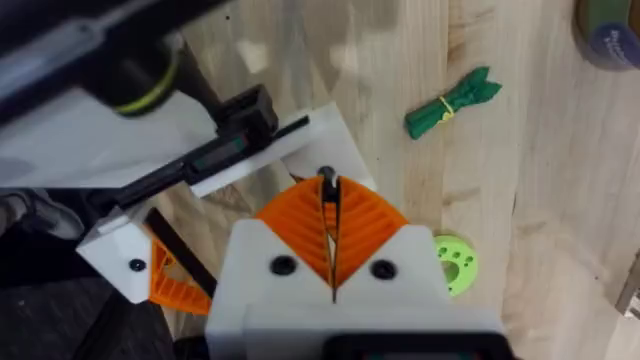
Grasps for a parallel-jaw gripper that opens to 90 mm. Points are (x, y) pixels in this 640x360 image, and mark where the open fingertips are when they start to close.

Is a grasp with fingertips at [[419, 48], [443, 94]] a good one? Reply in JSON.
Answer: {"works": false, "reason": "finger_hits_object"}

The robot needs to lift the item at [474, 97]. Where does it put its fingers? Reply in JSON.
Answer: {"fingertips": [[436, 86], [454, 118]]}

